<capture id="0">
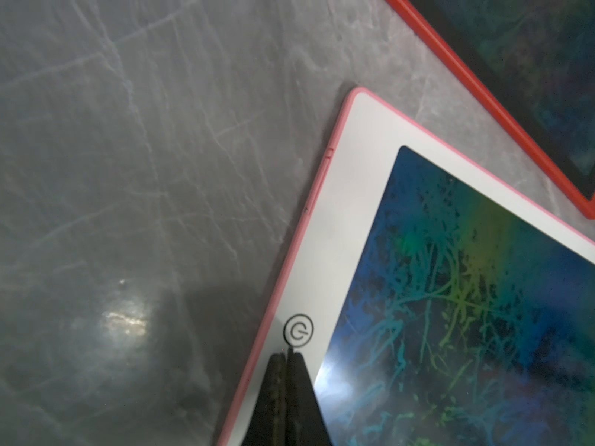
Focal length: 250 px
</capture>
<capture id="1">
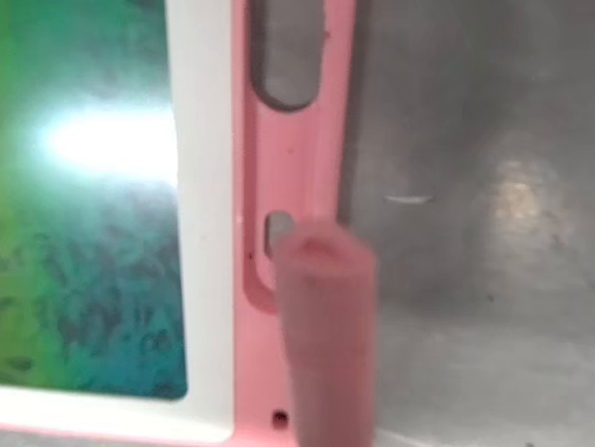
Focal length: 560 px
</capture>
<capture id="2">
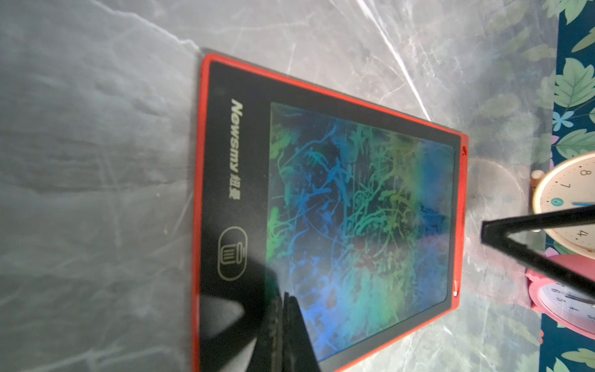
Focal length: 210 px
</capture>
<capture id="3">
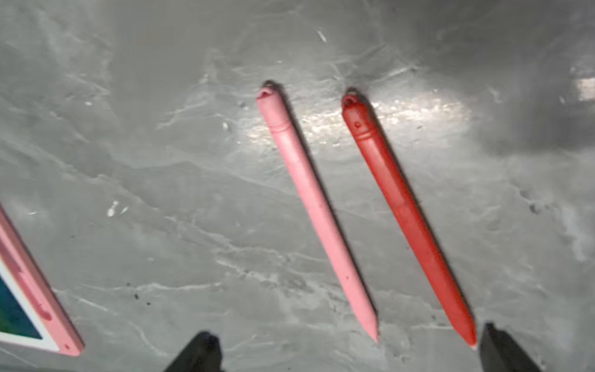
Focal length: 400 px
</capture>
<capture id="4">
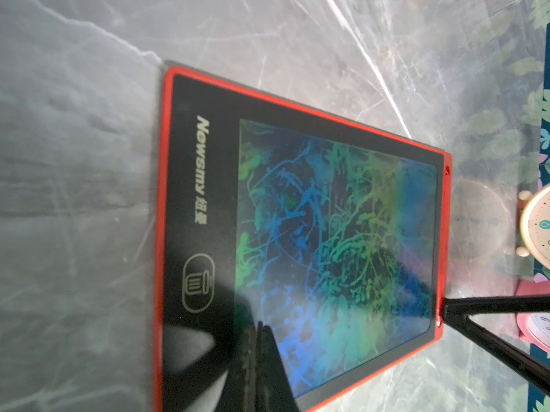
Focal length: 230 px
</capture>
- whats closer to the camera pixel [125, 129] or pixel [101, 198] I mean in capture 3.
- Pixel [125, 129] is closer.
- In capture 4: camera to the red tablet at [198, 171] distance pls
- The camera is 8.2 cm from the red tablet at [198, 171].
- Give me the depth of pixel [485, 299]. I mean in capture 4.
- I'd estimate 17.5 cm.
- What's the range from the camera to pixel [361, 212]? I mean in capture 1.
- It's roughly 9.0 cm from the lens.
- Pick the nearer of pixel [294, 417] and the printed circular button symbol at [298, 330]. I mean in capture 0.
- Pixel [294, 417], it seems.
